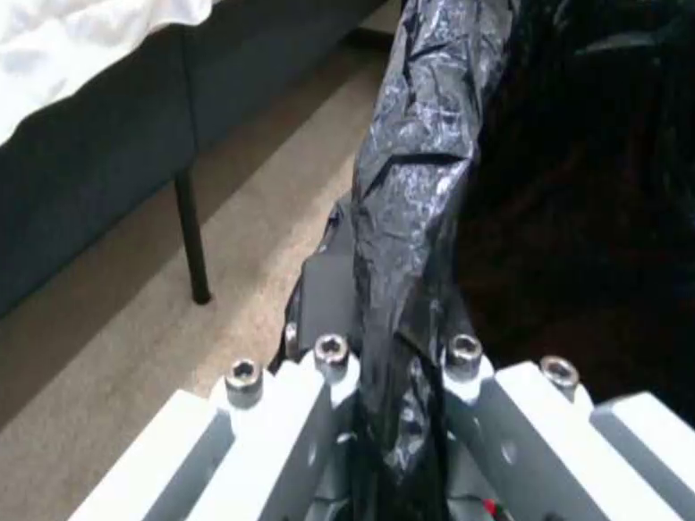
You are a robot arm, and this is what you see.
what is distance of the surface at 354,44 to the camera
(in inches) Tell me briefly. The surface at 354,44 sits 55.9 inches from the camera.
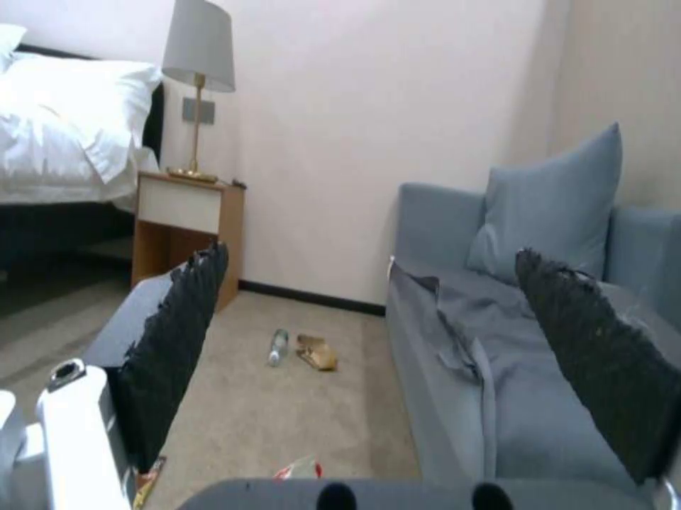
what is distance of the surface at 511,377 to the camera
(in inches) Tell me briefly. The surface at 511,377 sits 20.6 inches from the camera.
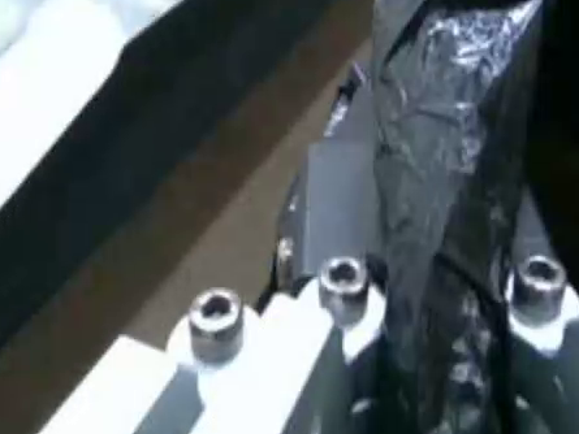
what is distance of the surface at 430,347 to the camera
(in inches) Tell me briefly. The surface at 430,347 sits 3.7 inches from the camera.
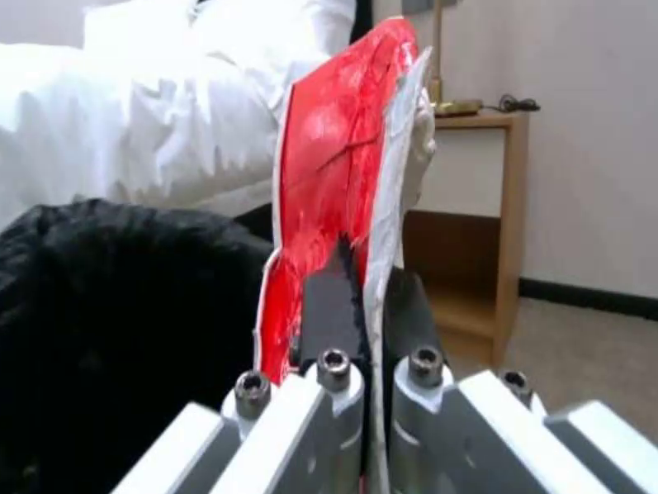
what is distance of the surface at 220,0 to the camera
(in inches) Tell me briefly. The surface at 220,0 sits 59.5 inches from the camera.
